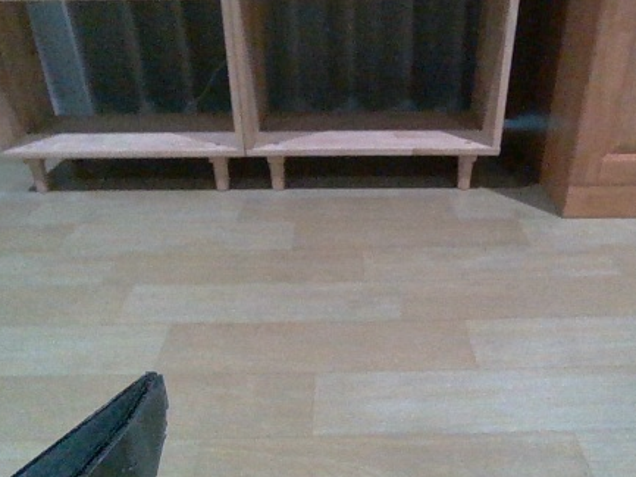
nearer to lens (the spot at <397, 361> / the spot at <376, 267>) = the spot at <397, 361>
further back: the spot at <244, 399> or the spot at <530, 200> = the spot at <530, 200>
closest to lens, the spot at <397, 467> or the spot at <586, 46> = the spot at <397, 467>
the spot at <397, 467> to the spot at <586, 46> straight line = 0.927 metres
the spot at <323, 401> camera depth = 0.809 metres
